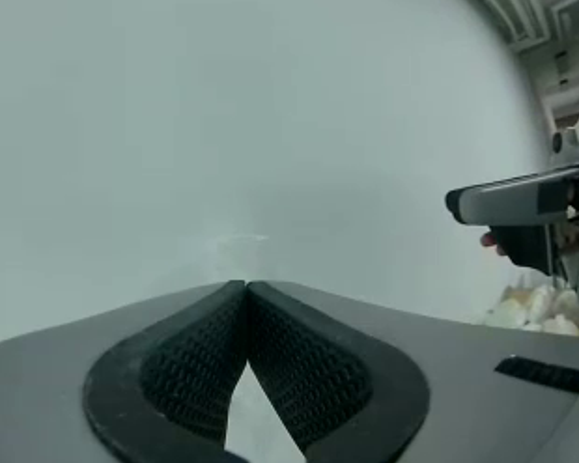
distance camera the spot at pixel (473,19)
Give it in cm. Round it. 150cm.
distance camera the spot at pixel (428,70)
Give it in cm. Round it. 87cm.
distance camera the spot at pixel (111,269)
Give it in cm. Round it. 30cm.
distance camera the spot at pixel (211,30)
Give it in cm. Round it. 37cm.
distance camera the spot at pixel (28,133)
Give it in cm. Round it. 23cm.
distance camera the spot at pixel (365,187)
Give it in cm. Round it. 59cm.
